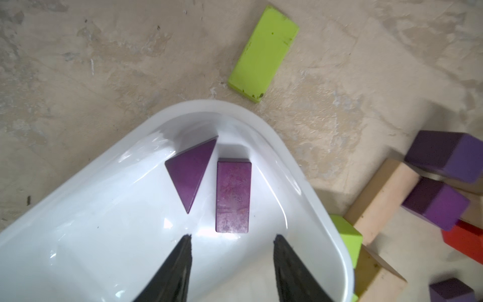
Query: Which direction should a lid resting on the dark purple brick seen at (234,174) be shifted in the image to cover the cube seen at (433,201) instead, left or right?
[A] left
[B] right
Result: B
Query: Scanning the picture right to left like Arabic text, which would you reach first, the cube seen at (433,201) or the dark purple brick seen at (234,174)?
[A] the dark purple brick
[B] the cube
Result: B
